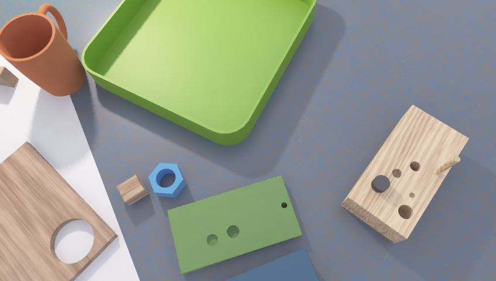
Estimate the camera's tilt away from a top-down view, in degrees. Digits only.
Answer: 22
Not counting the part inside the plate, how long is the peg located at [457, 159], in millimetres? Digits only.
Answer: 48
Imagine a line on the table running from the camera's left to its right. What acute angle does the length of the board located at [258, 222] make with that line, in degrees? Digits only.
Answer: 17
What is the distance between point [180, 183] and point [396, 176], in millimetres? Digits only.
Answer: 262
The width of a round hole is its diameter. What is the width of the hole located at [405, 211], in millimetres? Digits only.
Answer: 16
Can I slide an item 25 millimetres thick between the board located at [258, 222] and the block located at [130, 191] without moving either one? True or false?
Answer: true
